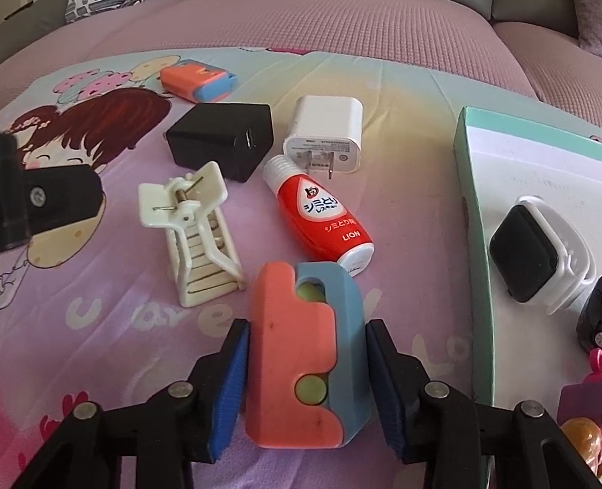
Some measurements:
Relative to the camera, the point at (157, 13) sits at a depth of 52 centimeters.
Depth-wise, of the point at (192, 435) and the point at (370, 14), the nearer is the point at (192, 435).
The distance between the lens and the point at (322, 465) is 10 centimeters.
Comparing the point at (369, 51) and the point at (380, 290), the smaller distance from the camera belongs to the point at (380, 290).
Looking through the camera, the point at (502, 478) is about 6 centimeters away.
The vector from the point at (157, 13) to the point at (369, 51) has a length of 51 centimeters.
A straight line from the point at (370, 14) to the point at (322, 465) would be 50 centimeters long.
